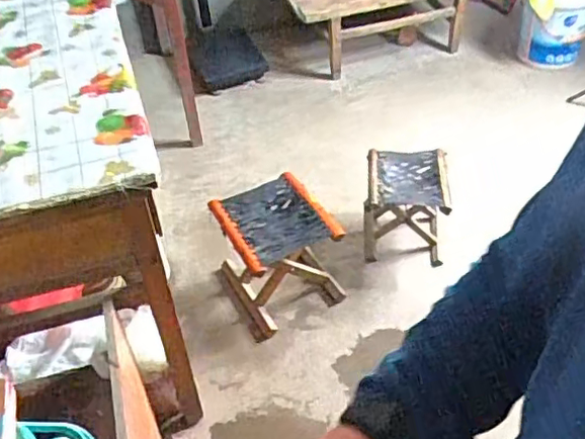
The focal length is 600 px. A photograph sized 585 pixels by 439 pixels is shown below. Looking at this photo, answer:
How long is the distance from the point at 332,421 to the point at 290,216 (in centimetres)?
55.3

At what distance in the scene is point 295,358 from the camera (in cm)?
168.6

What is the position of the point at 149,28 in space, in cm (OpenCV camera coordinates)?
(-56.8, -75.7, 239.0)

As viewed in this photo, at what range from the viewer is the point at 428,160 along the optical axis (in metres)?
1.920

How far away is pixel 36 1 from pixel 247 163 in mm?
893

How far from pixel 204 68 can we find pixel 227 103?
22.2 cm

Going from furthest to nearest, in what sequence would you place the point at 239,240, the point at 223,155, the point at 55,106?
the point at 223,155, the point at 239,240, the point at 55,106

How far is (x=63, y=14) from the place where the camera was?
1483 millimetres

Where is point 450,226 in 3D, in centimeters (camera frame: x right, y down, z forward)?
(49.4, 2.0, 187.4)

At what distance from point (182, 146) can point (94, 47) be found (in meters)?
0.992

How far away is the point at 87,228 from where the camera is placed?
110.5 centimetres

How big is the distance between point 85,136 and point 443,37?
1872mm

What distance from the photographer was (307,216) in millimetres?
1672

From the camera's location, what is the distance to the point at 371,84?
2514 millimetres

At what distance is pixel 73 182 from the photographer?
1.044m

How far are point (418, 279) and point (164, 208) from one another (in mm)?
887

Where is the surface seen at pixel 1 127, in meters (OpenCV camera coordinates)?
(-0.553, -0.174, 1.155)

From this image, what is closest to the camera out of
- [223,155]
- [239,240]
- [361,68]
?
[239,240]

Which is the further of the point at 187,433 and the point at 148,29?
the point at 148,29

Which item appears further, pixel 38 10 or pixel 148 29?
pixel 148 29

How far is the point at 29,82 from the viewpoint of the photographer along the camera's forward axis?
1281 mm

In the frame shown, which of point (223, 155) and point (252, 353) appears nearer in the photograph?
point (252, 353)

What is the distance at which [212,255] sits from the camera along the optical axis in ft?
6.418
